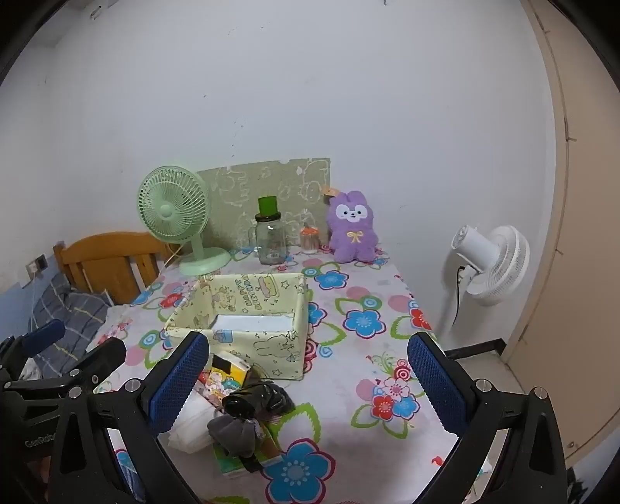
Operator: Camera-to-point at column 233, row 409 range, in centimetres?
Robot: 20.1 centimetres
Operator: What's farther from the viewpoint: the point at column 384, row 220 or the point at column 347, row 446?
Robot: the point at column 384, row 220
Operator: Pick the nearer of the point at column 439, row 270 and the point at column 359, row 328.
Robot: the point at column 359, row 328
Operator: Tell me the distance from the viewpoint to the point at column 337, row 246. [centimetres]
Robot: 65.4 centimetres
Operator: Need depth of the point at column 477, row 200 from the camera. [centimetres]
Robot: 70.4 centimetres
